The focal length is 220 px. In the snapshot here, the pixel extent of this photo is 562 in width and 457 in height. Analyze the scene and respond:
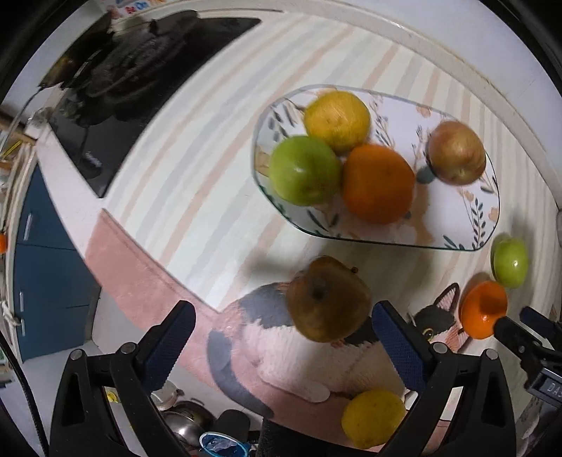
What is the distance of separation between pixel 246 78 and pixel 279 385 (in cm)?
35.8

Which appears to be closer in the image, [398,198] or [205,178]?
[398,198]

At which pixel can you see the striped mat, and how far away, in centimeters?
[211, 176], 20.7 centimeters

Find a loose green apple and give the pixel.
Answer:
(509, 258)

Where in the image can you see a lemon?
[372, 417]

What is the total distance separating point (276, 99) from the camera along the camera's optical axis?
0.694ft

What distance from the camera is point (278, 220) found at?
197 mm

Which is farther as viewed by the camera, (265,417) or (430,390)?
(265,417)

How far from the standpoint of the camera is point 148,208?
0.211m

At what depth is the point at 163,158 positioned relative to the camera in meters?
0.216

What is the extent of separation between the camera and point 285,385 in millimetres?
180

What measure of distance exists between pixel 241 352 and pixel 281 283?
0.081 m

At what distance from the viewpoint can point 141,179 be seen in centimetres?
21.6

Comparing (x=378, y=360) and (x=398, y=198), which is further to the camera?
(x=378, y=360)

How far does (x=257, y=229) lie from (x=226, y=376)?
0.156 m

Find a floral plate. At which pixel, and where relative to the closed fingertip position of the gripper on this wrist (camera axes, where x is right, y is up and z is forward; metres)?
(453, 211), offset (0.181, 0.064, 0.044)

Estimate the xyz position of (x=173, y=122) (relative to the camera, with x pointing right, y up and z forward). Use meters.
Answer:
(-0.139, 0.149, 0.221)

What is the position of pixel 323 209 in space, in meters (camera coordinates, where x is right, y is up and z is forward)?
(0.035, 0.025, 0.183)

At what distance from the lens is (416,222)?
0.175 metres

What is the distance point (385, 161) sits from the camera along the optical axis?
135 mm

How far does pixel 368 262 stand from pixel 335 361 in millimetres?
100

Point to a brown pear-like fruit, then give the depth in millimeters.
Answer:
[328, 299], 126 millimeters

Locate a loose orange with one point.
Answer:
[483,309]
